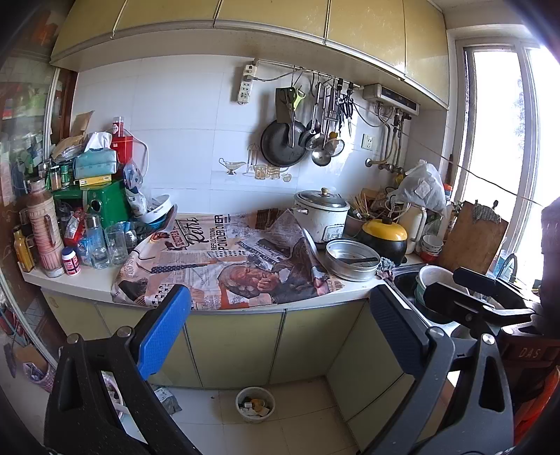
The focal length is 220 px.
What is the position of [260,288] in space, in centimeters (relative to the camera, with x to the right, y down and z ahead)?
(-6.0, 18.9, 63.3)

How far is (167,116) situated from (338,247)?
960mm

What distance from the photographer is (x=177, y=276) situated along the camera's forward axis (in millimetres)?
613

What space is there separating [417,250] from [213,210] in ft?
3.501

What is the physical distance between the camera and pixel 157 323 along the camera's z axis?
0.076 meters

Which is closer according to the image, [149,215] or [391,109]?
[149,215]

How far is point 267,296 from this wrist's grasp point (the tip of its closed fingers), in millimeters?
507

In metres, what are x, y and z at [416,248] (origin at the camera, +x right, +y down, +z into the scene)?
(0.718, 0.117, 0.970)

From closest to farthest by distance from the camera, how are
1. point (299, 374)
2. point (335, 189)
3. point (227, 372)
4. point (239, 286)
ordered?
point (239, 286)
point (227, 372)
point (299, 374)
point (335, 189)

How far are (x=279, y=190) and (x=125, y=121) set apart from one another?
0.852 m

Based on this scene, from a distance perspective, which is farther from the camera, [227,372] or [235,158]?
[235,158]

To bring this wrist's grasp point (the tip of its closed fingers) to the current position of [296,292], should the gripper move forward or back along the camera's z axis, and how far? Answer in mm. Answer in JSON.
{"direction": "forward", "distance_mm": 511}

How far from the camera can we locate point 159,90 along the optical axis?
0.718 meters

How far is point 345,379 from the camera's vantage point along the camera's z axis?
794mm

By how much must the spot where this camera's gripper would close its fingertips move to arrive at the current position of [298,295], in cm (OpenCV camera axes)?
(5.5, 17.6, 49.8)

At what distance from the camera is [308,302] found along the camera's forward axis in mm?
639

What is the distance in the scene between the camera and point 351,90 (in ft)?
2.841

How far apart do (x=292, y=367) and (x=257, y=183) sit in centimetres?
89.5

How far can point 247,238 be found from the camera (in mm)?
919

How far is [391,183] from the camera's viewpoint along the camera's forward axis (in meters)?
1.211

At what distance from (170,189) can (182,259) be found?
402 mm

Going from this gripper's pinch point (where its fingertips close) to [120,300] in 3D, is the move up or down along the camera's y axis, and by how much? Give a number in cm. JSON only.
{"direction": "down", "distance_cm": 18.3}

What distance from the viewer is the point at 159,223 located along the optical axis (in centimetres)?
82.2

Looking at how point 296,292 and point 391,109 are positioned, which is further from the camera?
point 391,109

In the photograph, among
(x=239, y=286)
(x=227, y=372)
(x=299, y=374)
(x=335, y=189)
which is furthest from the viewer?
(x=335, y=189)

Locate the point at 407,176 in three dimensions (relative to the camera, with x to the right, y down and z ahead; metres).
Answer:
(0.618, -0.241, 0.895)

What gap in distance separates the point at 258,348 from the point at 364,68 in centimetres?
120.4
